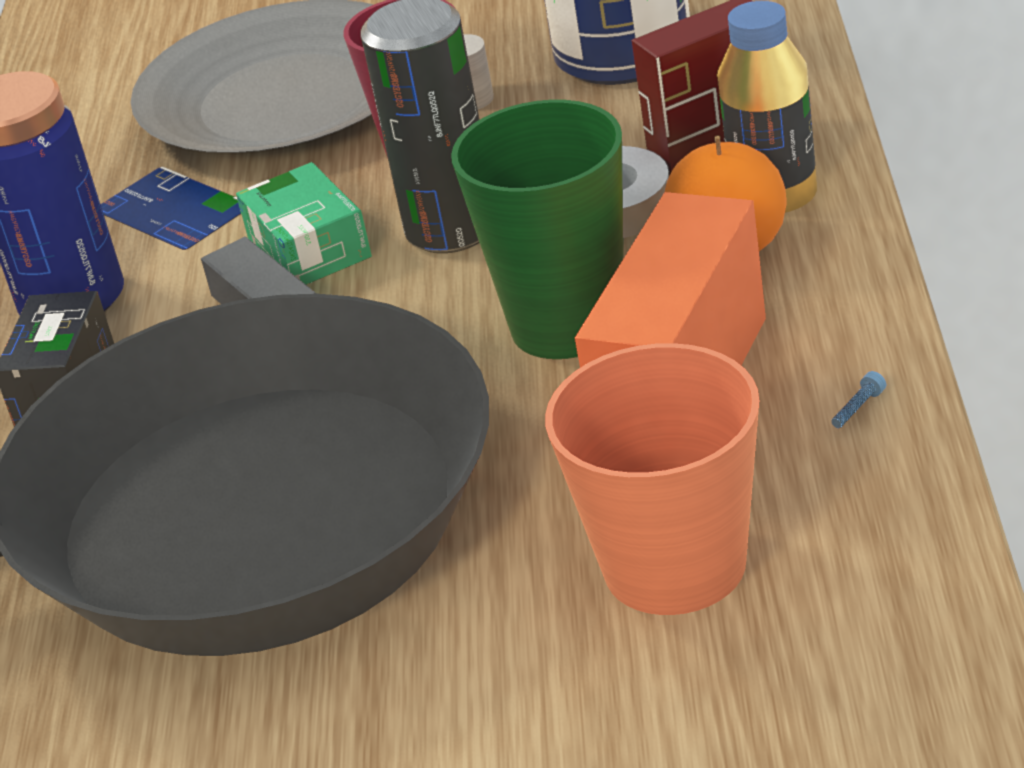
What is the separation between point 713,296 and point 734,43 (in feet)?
0.584

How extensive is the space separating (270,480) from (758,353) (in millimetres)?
250

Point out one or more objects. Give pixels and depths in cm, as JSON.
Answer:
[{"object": "box", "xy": [305, 223], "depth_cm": 121.9}, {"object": "bolt", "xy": [868, 389], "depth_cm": 106.8}]

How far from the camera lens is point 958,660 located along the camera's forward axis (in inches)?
36.54

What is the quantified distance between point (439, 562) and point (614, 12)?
1.399 ft

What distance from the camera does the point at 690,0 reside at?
1422 millimetres

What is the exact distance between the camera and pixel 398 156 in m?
1.198

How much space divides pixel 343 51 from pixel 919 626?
63.9cm

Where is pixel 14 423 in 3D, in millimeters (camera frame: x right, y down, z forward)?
(-258, 21, 1160)

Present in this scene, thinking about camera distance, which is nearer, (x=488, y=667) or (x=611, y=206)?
(x=488, y=667)

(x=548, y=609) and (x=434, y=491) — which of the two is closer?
(x=548, y=609)

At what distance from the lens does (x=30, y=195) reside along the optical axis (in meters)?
1.174

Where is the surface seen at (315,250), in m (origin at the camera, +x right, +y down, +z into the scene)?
(-0.107, -0.073, 1.220)

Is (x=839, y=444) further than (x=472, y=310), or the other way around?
(x=472, y=310)

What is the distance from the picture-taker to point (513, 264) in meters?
1.100

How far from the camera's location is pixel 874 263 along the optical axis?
116.2 cm

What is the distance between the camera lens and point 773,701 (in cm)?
92.6

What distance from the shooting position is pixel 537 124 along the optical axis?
3.715ft
